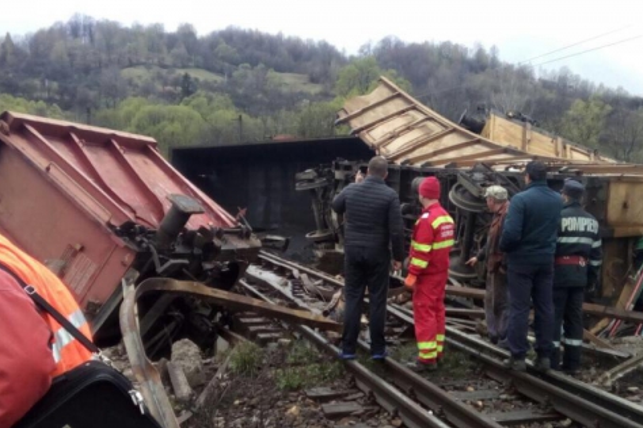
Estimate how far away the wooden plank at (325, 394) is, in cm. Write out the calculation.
Edges: (305, 391), (352, 391)
Real size ~ 39.2 cm
Apparent size = 352 - 305 = 47 px
Focal length ~ 690 px
Distance = focal length * real size / apparent size = 690 * 39.2 / 47 = 575.5 cm
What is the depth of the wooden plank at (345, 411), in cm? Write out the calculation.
Edges: (321, 410), (364, 409)
Real size ~ 33.4 cm
Apparent size = sqrt((364 - 321)**2 + (410 - 409)**2) = 43 px
Distance = focal length * real size / apparent size = 690 * 33.4 / 43 = 536.0 cm
